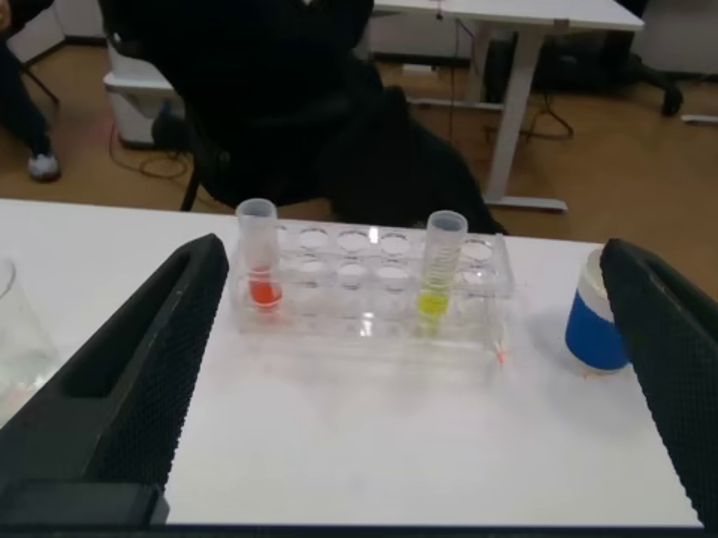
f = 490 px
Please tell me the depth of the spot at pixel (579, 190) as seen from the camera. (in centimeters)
201.4 cm

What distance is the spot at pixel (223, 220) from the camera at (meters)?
0.574 m

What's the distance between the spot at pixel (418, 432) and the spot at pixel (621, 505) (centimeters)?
15.1 cm

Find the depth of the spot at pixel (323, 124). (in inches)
37.7 in

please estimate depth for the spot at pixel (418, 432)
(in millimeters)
372 mm

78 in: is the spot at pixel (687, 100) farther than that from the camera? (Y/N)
Y

